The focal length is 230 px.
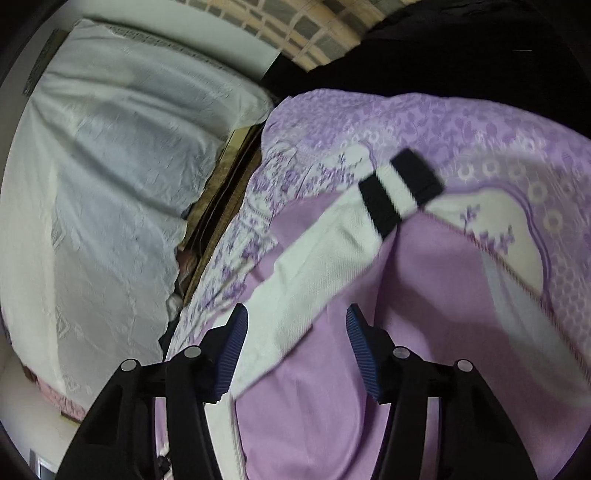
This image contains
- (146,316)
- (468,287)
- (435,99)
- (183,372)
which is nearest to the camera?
(183,372)

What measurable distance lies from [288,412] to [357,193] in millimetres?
199

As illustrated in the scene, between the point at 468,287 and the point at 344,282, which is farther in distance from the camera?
the point at 344,282

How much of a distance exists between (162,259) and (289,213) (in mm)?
533

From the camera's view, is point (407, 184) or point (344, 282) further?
point (344, 282)

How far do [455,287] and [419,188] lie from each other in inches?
2.99

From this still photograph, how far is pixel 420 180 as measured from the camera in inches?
5.69

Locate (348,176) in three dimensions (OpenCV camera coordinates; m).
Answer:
(0.057, -0.083, 0.240)

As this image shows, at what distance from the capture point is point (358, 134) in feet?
0.790

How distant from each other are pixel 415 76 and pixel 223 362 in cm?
30.7

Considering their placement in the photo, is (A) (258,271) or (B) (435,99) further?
(A) (258,271)

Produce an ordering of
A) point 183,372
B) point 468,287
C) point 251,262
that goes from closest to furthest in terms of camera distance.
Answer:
point 183,372
point 468,287
point 251,262

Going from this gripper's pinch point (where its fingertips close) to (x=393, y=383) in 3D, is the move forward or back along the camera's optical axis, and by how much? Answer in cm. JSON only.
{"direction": "back", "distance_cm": 7.1}

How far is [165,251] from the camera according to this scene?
617mm

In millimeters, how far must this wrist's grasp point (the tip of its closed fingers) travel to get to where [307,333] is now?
73

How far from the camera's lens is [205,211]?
62.5 cm

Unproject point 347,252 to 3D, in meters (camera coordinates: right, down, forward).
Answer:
(0.038, 0.001, 0.174)

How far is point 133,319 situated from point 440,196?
0.984m

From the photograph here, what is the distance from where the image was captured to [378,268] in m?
0.148

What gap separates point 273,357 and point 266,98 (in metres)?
0.619

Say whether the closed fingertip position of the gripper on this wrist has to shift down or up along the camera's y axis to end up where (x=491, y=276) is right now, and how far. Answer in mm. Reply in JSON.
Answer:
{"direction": "up", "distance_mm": 23}

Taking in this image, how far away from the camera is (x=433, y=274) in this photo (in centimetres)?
12.0

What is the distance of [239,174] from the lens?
2.007 feet

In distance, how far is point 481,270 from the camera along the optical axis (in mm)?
94

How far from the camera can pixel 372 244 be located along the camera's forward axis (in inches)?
6.26

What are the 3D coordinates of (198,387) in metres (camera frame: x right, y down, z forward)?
(-0.033, 0.045, 0.060)

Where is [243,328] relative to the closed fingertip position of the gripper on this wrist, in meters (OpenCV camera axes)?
(-0.028, 0.002, -0.025)
